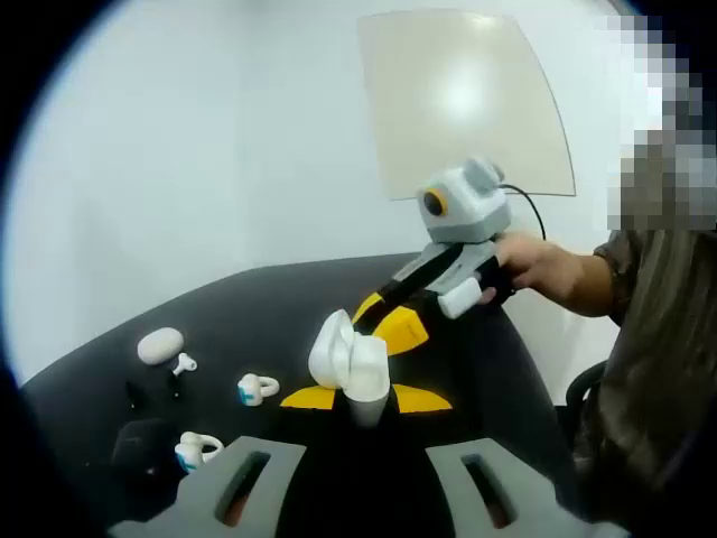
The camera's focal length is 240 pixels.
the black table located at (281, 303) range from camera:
33.6 cm
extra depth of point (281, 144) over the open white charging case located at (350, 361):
53.4 cm
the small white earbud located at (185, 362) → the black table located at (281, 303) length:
18.6 cm
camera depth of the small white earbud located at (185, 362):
15.9 cm
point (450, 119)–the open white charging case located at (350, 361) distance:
67.3 cm
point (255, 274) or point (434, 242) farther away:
Point (255, 274)
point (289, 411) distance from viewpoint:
8.1 cm
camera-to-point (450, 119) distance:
52.2 cm
